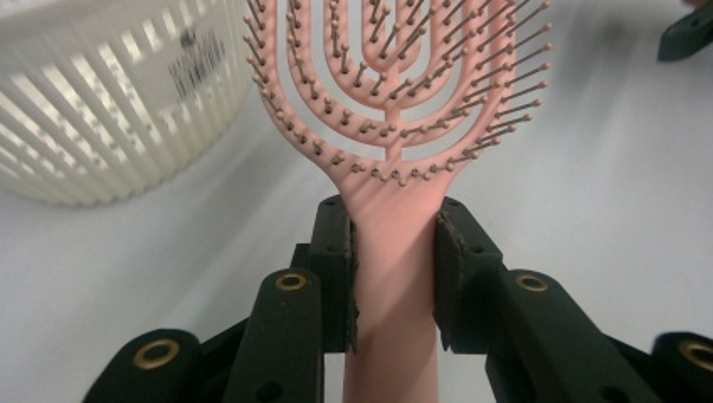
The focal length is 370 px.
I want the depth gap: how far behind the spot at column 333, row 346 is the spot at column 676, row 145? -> The spot at column 676, row 145 is 161 mm farther back.
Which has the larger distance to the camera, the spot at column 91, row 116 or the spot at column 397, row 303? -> That would be the spot at column 91, row 116.
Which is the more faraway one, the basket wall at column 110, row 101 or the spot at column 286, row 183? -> The spot at column 286, row 183 is further away.
